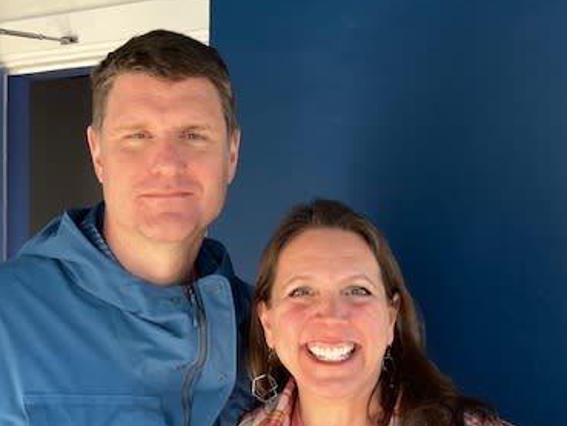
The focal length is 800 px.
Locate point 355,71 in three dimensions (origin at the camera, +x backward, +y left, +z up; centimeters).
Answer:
(-155, -13, 26)

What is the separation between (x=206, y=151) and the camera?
4.10 ft

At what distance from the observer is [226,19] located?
168cm

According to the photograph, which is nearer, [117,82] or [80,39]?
[117,82]

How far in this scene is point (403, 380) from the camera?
126cm

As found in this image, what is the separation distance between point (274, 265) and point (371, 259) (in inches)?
6.1

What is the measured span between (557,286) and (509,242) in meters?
0.11

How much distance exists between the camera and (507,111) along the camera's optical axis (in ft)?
4.64

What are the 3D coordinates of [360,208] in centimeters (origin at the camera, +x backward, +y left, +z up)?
(-154, -14, 1)

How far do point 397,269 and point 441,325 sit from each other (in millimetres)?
213

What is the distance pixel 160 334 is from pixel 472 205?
61 centimetres

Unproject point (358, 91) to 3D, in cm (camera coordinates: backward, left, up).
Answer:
(-154, -14, 23)

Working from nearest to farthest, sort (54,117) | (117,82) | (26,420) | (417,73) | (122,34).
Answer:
(26,420)
(117,82)
(417,73)
(122,34)
(54,117)

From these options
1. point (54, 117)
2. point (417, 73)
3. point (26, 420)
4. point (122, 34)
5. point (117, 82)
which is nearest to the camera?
point (26, 420)

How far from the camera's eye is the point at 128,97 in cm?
123

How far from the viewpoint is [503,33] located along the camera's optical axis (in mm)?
1423

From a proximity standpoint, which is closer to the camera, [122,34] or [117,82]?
[117,82]

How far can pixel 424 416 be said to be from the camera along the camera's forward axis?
1.16m

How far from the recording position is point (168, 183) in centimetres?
119

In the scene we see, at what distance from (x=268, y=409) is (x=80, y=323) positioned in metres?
0.34

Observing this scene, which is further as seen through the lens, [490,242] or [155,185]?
[490,242]

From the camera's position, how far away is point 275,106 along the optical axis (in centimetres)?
162

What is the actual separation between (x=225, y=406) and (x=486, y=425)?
39 cm
